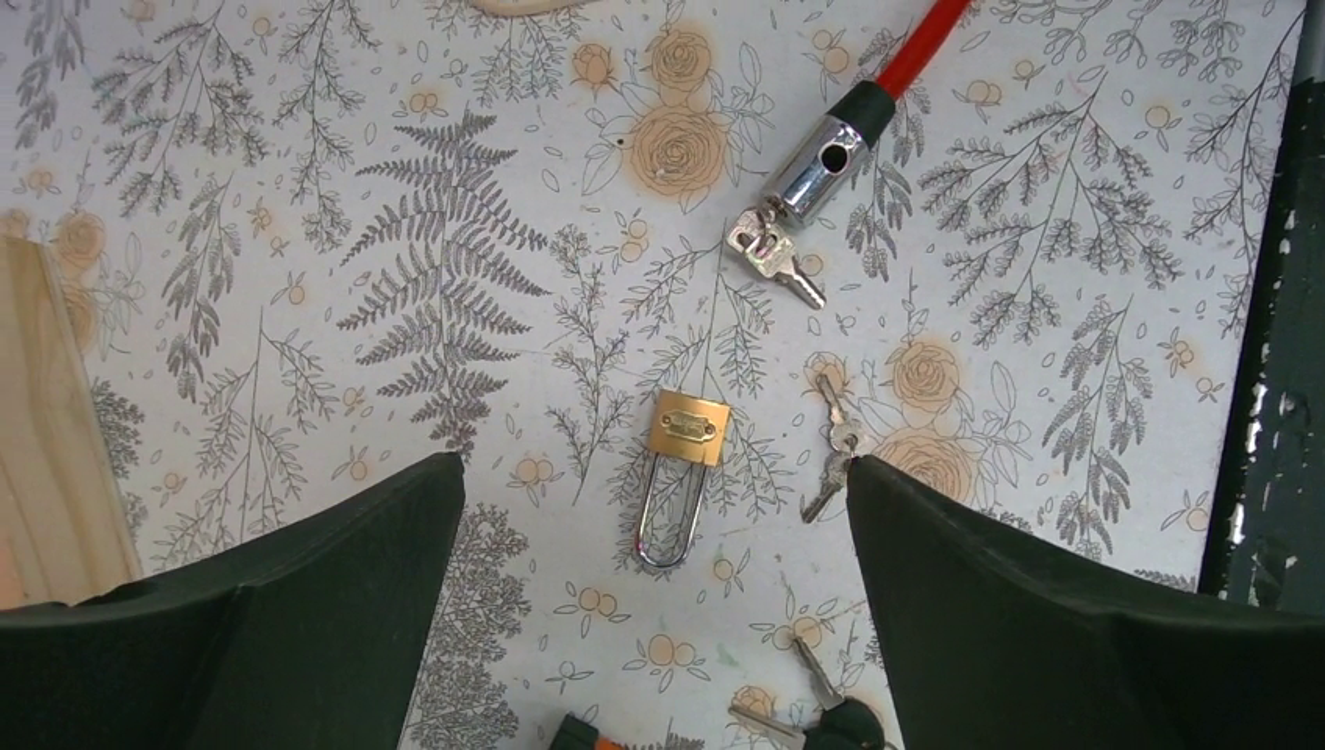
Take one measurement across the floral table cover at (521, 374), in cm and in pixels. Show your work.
Physical size ~ 50.6 cm
Edges: (91, 374), (1233, 374)
Apparent size = 1233 - 91 = 1142 px
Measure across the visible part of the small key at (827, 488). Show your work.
Physical size ~ 3.2 cm
Edges: (811, 522), (845, 452)
Apparent size = sqrt((845 - 811)**2 + (522 - 452)**2) = 78 px
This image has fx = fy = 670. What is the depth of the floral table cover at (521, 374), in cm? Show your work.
Distance from the camera = focal length * physical size / apparent size = 670 * 50.6 / 1142 = 29.7 cm
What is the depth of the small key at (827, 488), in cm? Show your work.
Distance from the camera = focal length * physical size / apparent size = 670 * 3.2 / 78 = 27.5 cm
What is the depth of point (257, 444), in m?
0.311
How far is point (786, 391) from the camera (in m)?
0.280
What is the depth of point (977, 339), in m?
0.271
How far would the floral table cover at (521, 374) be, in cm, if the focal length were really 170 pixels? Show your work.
Distance from the camera = focal length * physical size / apparent size = 170 * 50.6 / 1142 = 7.5 cm
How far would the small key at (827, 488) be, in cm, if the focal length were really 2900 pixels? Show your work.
Distance from the camera = focal length * physical size / apparent size = 2900 * 3.2 / 78 = 119.0 cm
